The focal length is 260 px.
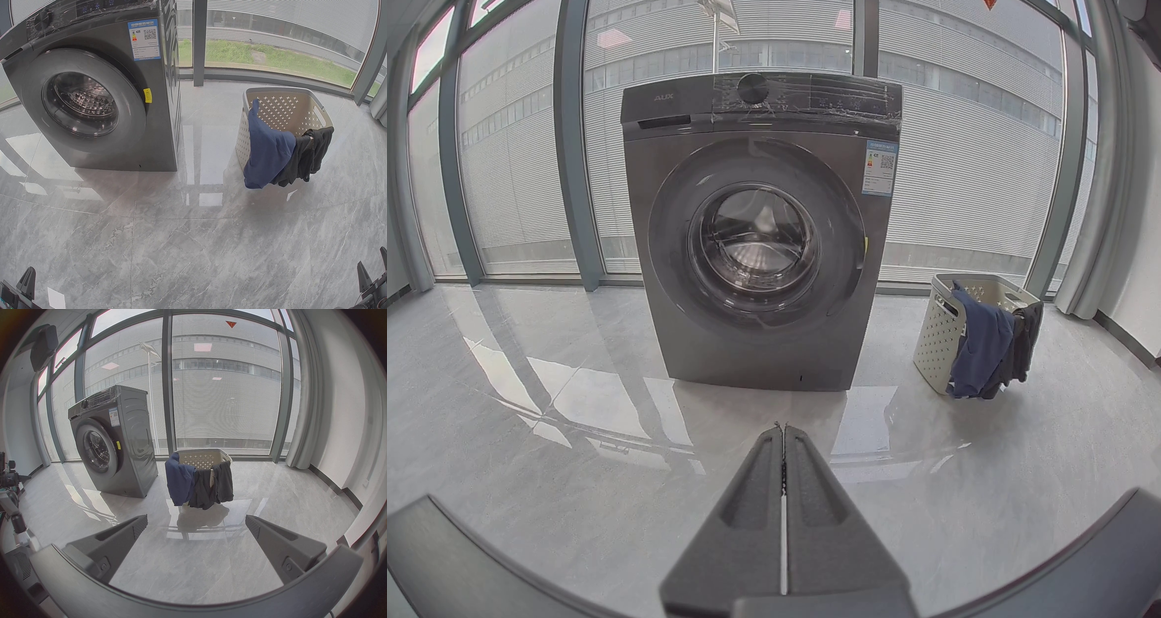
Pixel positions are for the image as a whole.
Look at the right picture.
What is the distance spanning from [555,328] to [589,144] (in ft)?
3.24

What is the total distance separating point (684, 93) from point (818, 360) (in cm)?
72.0

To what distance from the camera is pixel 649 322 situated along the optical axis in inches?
43.99

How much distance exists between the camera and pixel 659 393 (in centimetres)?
77.1

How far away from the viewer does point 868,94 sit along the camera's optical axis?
37.3 centimetres

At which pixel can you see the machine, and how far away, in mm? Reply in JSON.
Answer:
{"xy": [759, 242], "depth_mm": 576}

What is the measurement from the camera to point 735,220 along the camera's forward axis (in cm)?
55.5

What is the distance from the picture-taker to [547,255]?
53.53 inches

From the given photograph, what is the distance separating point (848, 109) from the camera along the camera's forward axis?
1.276 feet

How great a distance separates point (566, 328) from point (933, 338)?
1.53 meters

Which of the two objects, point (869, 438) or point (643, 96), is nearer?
point (643, 96)

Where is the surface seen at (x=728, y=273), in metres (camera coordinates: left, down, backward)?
(0.113, -0.086, -0.624)

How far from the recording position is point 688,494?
511mm

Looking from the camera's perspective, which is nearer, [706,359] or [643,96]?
[643,96]

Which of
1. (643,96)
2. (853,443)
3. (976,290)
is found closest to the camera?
(643,96)

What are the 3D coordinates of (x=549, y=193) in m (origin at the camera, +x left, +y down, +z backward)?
(1.349, -0.677, -1.145)

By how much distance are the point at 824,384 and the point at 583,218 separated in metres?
1.48

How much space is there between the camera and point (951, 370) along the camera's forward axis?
24.89 inches
